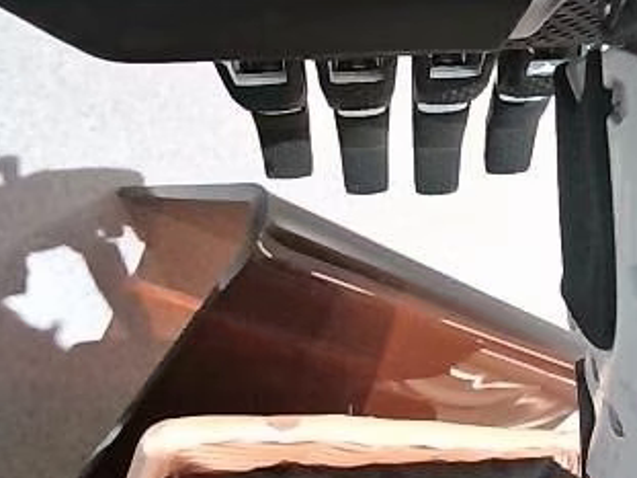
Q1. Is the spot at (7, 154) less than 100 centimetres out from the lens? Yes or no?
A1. Yes.

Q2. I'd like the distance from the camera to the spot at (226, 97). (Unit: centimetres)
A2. 65.9 centimetres.

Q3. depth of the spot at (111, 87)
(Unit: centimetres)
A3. 60.4 centimetres.

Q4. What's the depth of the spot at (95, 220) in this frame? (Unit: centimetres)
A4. 59.4 centimetres.

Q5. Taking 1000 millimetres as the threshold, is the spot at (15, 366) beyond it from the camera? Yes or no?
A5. No.

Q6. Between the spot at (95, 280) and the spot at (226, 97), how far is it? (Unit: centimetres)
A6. 21.4 centimetres.

